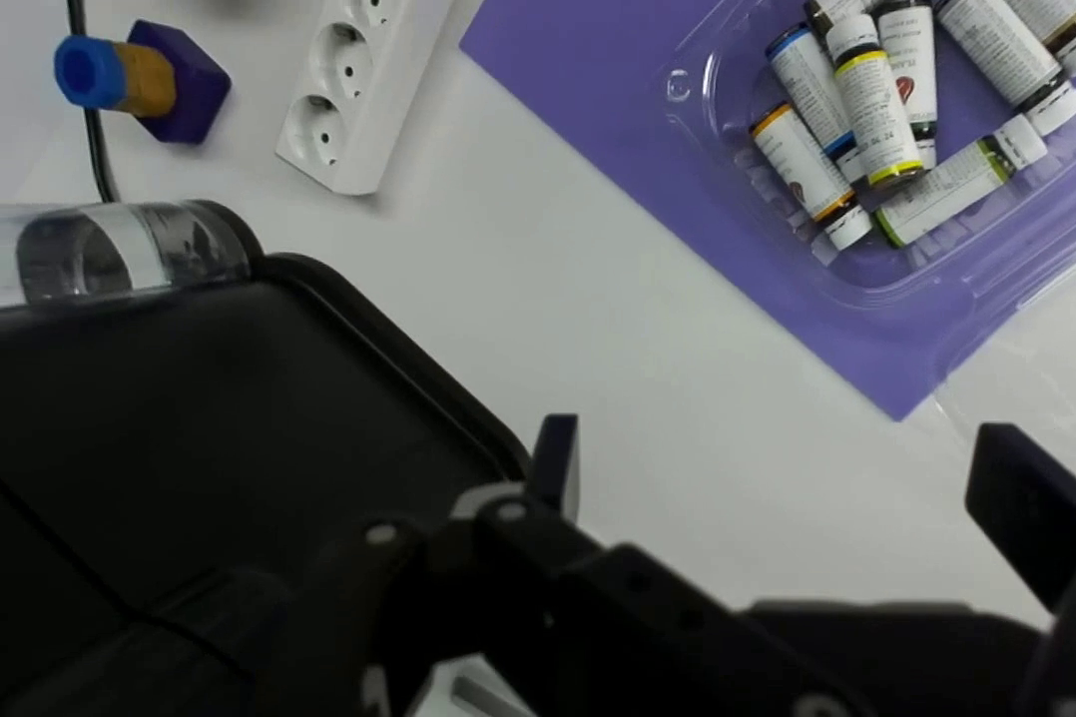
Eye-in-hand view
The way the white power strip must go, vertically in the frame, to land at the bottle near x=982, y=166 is down.
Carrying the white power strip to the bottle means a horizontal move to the right in the frame.
